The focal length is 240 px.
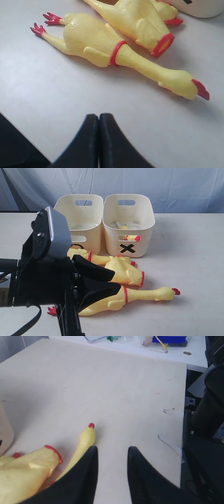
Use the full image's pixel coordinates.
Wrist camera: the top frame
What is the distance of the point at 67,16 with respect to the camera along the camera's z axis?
41.9 cm

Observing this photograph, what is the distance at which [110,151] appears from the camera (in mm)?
84

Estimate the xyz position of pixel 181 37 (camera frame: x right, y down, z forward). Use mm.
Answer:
(134, -89, 467)

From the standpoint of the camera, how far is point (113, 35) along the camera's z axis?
41.9cm

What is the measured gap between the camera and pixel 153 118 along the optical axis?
15.35 inches

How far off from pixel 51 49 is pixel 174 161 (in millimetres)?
307

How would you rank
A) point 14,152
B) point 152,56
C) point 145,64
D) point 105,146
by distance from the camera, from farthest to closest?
point 14,152 > point 152,56 > point 145,64 > point 105,146

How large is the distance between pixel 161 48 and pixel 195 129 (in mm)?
140

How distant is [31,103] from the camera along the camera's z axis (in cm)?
42.4

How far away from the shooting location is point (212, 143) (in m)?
0.364

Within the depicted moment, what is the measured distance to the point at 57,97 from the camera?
1.395 ft

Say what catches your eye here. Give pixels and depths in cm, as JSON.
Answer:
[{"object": "whole long-necked chicken", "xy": [95, 43], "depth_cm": 40.4}]

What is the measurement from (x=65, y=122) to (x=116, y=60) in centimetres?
13.6

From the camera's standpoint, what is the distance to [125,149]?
0.084m

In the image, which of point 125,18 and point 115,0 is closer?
point 125,18

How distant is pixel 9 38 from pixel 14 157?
0.268 meters

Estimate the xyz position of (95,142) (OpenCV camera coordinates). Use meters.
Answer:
(-0.006, 0.022, 0.091)

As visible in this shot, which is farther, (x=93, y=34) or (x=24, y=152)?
(x=24, y=152)
